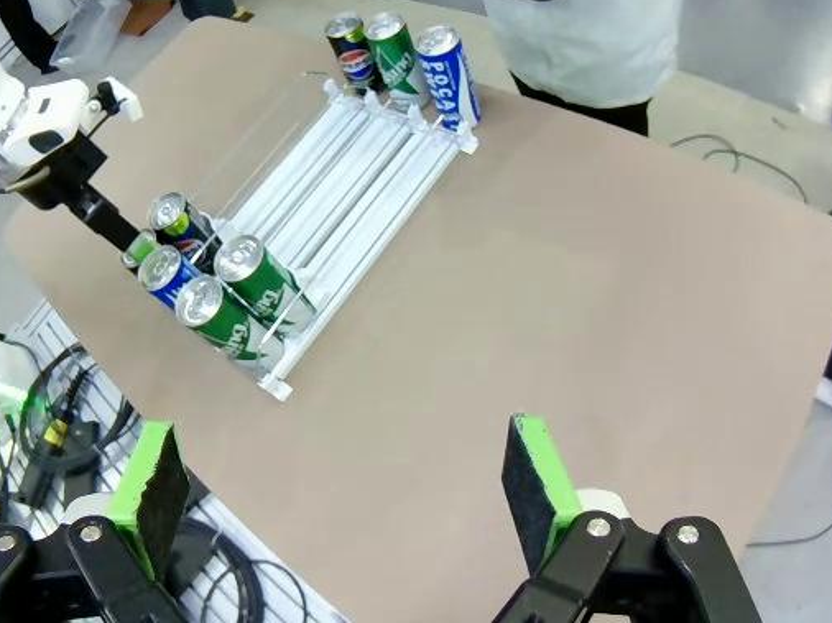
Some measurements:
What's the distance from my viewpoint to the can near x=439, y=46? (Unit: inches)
Approximately 25.0 inches.
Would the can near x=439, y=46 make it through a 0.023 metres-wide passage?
No.
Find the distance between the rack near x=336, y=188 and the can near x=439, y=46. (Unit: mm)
Approximately 218 millimetres.
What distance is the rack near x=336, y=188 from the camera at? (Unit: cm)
Approximately 74.1 centimetres.
